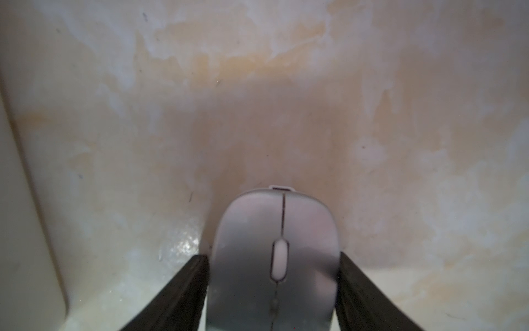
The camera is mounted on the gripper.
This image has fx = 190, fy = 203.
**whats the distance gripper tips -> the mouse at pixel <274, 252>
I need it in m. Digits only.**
0.023

